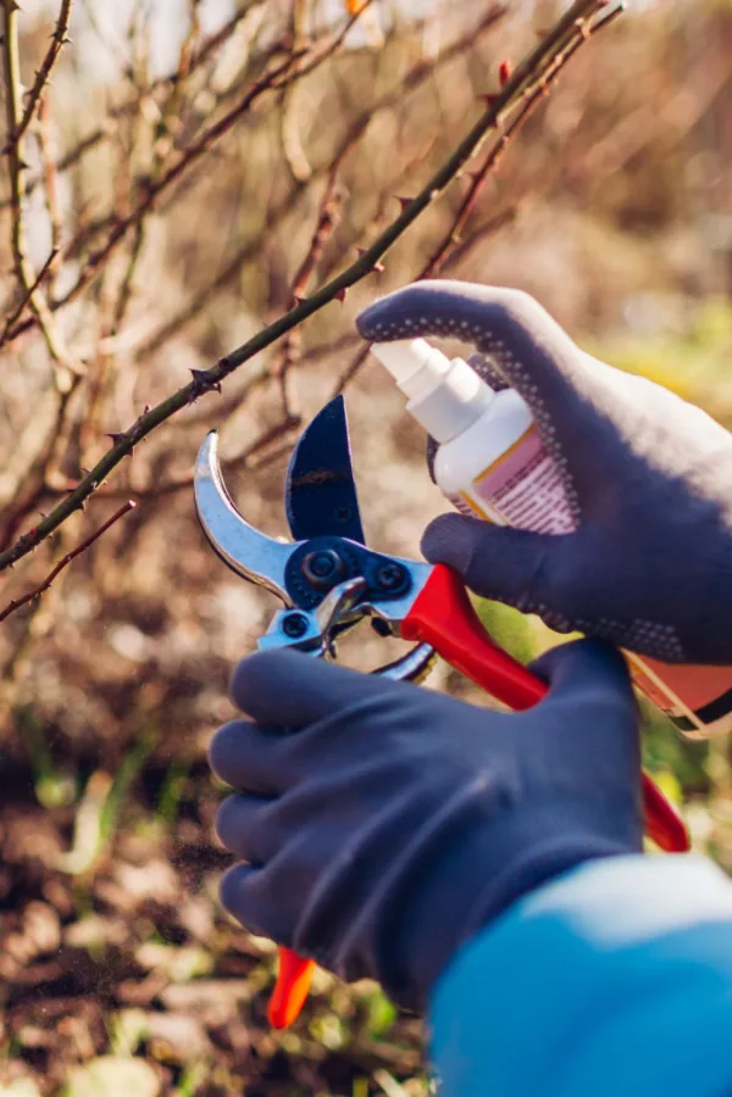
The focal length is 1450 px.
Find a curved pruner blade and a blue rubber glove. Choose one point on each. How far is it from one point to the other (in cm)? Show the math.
Curved pruner blade: at (236, 527), depth ≈ 49.2 cm
Blue rubber glove: at (415, 805), depth ≈ 42.3 cm
Difference across the image ≈ 10.1 cm
Depth difference = 49.2 − 42.3 = 6.9 cm
Total distance = √(difference across the image² + depth difference²) = √(10.1² + 6.9²) = 12.2 cm
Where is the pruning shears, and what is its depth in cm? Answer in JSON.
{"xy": [365, 591], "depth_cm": 48.7}
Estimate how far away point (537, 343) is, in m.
0.447
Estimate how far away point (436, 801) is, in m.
0.423
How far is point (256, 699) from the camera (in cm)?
45.1
